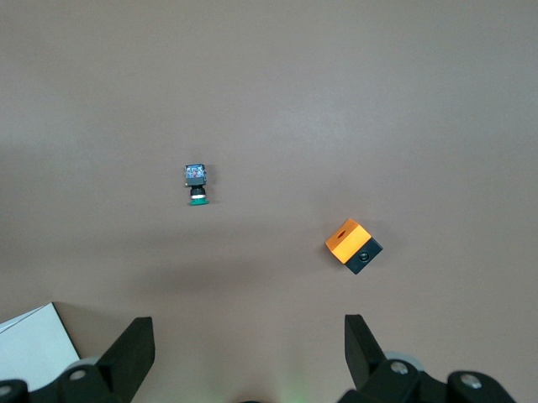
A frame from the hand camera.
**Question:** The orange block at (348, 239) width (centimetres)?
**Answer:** The orange block at (348, 239) has a width of 7.2 cm.

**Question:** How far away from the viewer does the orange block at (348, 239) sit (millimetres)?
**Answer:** In this image, the depth of the orange block at (348, 239) is roughly 594 mm.

